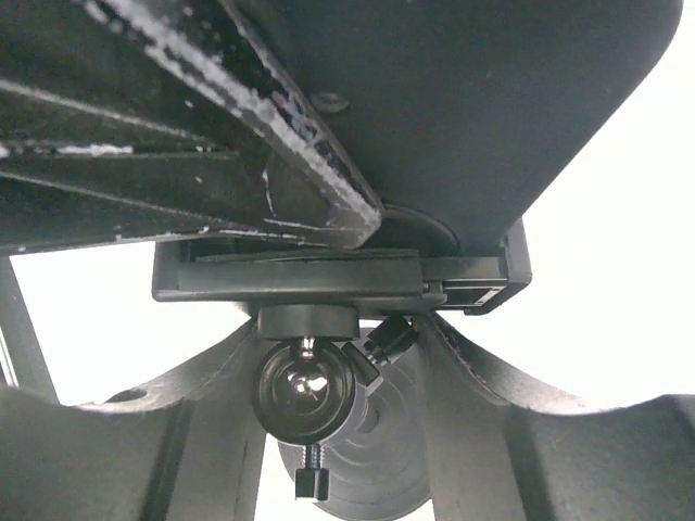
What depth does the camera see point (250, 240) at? 95 millimeters
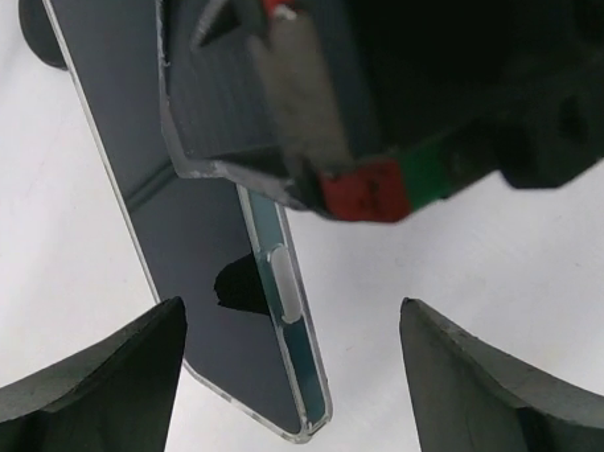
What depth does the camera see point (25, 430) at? 62 millimeters
